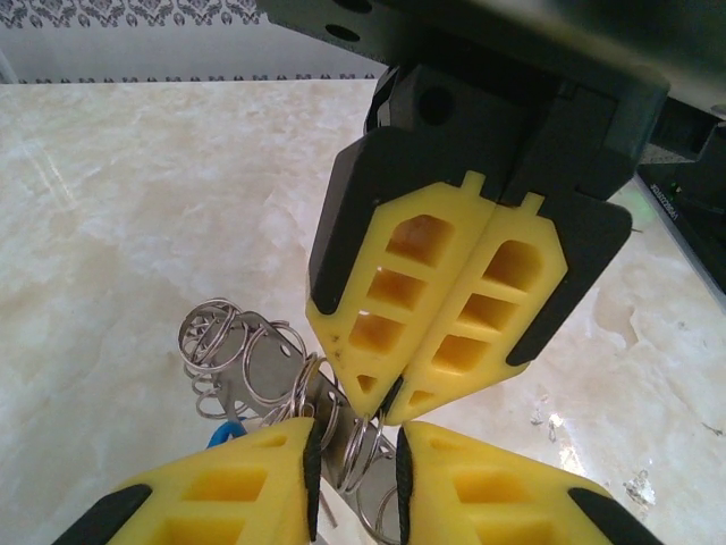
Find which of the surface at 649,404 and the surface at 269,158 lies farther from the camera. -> Between the surface at 649,404 and the surface at 269,158, the greater distance from the camera belongs to the surface at 269,158.
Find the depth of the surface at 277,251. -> The distance from the camera to the surface at 277,251 comes out to 33.7 cm.
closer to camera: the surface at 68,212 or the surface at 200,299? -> Between the surface at 68,212 and the surface at 200,299, the lens is nearest to the surface at 200,299.
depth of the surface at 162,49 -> The surface at 162,49 lies at roughly 57.6 cm from the camera.
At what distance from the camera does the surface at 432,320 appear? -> Measured from the camera, the surface at 432,320 is 9.4 cm away.
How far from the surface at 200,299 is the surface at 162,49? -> The segment joining the surface at 162,49 and the surface at 200,299 has a length of 43.6 cm.
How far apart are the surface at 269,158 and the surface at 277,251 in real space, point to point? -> From the surface at 269,158 to the surface at 277,251 it is 12.6 cm.
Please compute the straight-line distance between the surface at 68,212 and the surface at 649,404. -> Taking depth into account, the surface at 68,212 and the surface at 649,404 are 44.3 cm apart.
